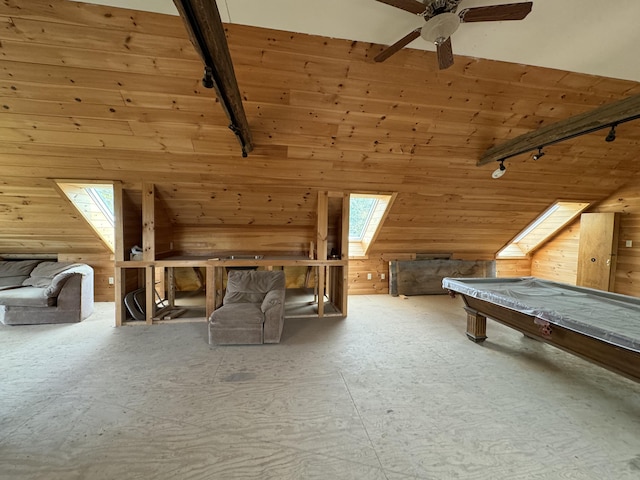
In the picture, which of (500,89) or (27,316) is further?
(27,316)

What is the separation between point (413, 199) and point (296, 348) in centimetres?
291

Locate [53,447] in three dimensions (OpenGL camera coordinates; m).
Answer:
(-1.64, -1.27, -1.51)

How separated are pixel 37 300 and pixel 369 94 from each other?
192 inches

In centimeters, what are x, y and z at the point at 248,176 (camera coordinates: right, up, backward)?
(-99, 88, -339)

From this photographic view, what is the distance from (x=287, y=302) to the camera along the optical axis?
4465 millimetres

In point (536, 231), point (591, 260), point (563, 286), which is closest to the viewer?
point (563, 286)

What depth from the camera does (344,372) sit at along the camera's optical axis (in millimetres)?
2338

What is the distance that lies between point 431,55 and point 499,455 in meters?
3.14

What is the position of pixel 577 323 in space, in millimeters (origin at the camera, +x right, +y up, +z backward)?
(1883, -610, -1797)

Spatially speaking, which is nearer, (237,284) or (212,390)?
(212,390)

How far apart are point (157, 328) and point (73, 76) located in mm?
2901

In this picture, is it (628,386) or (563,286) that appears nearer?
(628,386)

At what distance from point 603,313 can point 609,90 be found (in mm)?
2422

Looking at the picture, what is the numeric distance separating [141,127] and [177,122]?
400 millimetres

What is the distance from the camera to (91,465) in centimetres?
140

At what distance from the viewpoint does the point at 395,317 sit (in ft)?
12.7

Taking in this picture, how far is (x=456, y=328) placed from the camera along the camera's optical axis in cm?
342

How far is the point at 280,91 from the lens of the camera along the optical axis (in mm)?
2430

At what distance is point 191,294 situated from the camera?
15.9 ft

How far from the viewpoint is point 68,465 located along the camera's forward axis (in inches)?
55.2

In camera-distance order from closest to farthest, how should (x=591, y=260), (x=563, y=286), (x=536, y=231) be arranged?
(x=563, y=286) → (x=591, y=260) → (x=536, y=231)

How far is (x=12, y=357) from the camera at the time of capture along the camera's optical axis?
251cm
